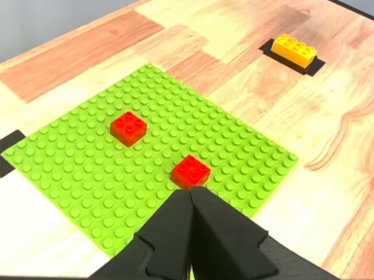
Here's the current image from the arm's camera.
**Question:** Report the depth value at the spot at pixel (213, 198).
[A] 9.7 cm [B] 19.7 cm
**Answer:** [A] 9.7 cm

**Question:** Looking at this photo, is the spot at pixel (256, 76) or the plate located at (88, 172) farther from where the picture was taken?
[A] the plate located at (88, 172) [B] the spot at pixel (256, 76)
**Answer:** [B] the spot at pixel (256, 76)

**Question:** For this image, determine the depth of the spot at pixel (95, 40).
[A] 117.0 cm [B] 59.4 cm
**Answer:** [B] 59.4 cm

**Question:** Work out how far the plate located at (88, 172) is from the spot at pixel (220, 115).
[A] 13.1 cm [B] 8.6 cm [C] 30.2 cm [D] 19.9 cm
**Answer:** [D] 19.9 cm

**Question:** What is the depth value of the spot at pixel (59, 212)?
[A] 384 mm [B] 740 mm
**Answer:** [A] 384 mm

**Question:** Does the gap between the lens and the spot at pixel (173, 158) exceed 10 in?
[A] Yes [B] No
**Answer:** [A] Yes

